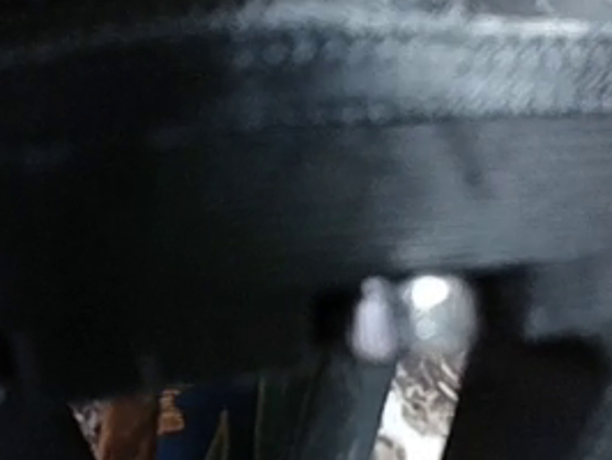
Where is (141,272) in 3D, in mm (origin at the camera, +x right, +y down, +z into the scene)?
(-6, 2, 29)

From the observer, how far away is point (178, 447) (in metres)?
0.115

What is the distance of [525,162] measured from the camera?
30 mm

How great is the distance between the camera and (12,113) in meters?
0.026

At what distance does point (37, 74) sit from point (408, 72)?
1.3 cm

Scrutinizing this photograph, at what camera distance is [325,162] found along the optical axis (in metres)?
0.029

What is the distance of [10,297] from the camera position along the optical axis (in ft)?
0.094

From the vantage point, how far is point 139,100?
2.7 centimetres

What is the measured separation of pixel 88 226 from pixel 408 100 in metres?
0.012

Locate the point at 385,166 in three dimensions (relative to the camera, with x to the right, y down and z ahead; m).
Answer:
(0.003, -0.002, 0.029)

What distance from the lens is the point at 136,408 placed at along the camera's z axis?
0.126 m

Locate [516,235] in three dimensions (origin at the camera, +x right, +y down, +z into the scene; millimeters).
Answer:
(8, 0, 31)

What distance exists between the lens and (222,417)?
0.381 ft

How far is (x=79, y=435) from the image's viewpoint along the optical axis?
0.292 feet
